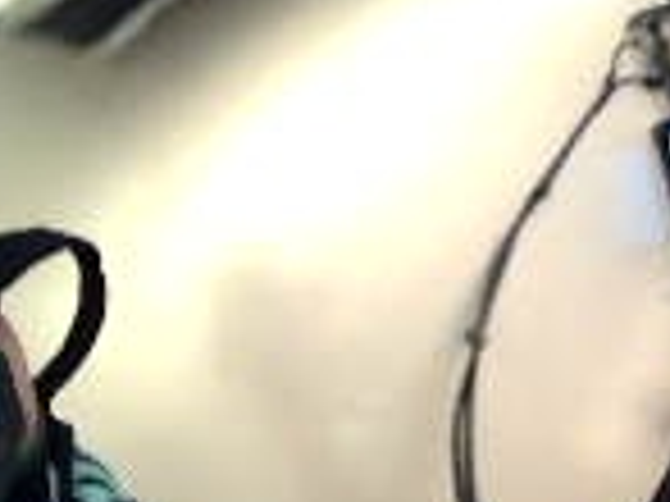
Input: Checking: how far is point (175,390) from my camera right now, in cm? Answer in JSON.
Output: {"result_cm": 19.7}
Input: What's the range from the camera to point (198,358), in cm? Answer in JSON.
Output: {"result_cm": 20.0}
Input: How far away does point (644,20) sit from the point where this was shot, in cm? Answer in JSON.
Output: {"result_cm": 25.3}
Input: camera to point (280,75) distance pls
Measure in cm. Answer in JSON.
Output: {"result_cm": 21.7}
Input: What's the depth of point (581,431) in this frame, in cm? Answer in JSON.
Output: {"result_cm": 21.8}
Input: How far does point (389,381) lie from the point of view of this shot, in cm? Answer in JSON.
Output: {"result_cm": 20.9}
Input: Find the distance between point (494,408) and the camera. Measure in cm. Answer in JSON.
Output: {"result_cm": 21.7}
